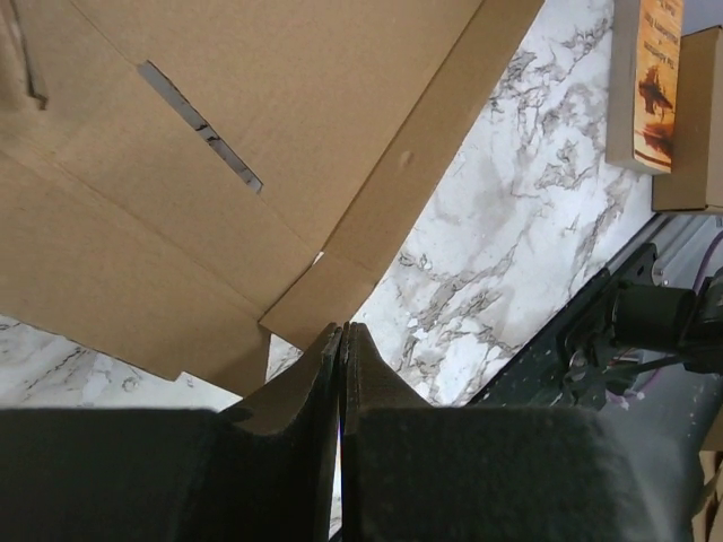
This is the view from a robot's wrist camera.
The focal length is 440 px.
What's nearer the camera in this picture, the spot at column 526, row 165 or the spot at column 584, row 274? the spot at column 526, row 165
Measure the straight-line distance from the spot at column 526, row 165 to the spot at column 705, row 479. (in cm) roughly 59.7 cm
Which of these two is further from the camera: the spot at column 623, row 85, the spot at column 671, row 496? the spot at column 671, row 496
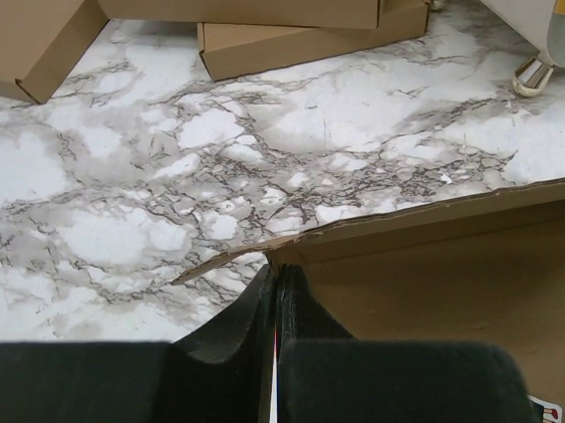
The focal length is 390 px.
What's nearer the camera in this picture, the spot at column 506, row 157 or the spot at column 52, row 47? the spot at column 506, row 157
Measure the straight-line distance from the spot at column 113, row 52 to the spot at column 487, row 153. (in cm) roughly 37.7 cm
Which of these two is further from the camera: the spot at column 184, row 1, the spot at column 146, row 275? the spot at column 184, row 1
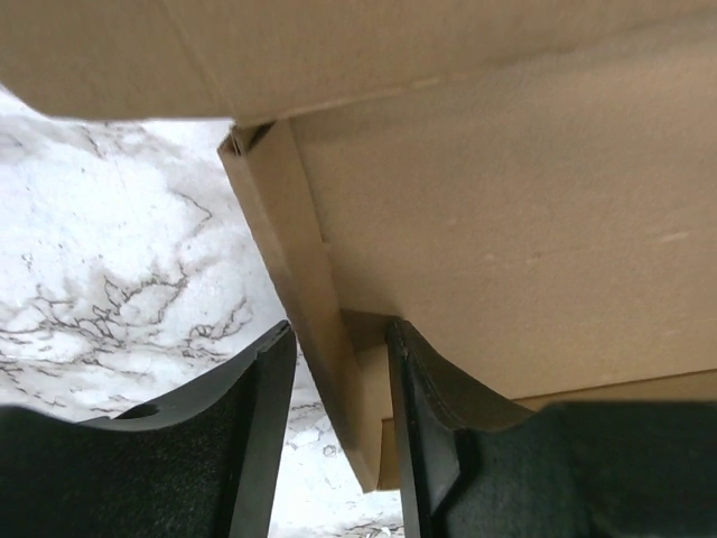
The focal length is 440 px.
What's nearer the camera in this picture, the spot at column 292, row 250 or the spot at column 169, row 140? the spot at column 292, row 250
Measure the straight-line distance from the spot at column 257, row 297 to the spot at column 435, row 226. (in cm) roughly 8.1 cm
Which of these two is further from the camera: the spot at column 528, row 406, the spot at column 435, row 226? the spot at column 528, row 406
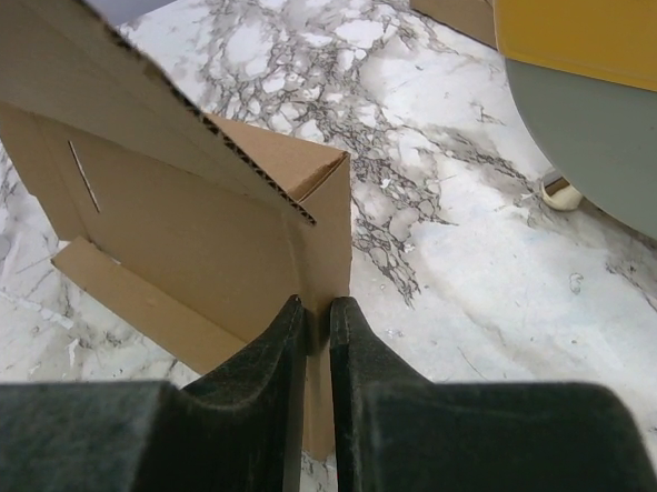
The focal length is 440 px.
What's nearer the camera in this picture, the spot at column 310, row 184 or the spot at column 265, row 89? the spot at column 310, row 184
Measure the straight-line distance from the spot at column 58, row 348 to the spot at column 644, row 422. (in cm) roughly 31.7 cm
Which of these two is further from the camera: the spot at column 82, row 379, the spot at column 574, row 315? the spot at column 82, row 379
